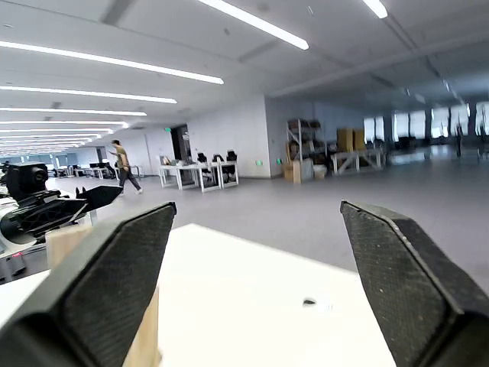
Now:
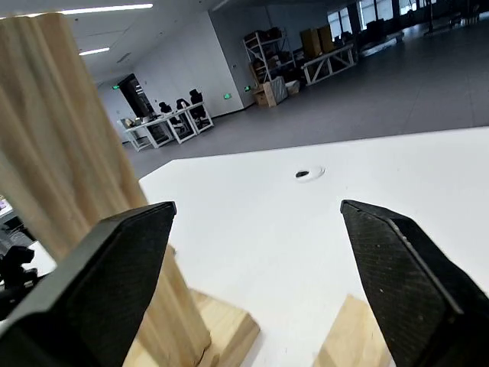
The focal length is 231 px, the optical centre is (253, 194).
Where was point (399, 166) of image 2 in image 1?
hidden
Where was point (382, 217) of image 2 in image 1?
on the gripper
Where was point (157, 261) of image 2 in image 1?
on the gripper
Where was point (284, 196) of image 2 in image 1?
[288, 322]
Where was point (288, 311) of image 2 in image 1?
out of view
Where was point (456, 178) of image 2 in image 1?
out of view
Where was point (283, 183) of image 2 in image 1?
[290, 304]
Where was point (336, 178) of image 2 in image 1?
[342, 321]
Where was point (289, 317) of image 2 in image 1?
out of view
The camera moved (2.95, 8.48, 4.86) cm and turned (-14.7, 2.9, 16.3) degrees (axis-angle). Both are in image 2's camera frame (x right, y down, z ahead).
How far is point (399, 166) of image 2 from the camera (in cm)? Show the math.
Same point in image 1: hidden, so can't triangulate
Depth by eye: about 33.5 cm
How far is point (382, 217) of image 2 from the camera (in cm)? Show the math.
Same point in image 1: it moves with the camera, so can't triangulate
Depth by eye: about 7.0 cm
